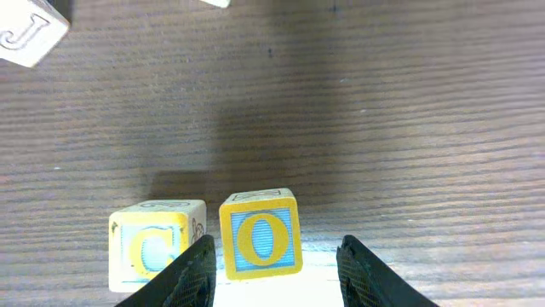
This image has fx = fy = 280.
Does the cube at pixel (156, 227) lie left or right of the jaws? left
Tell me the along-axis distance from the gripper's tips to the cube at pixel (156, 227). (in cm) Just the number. 0.9
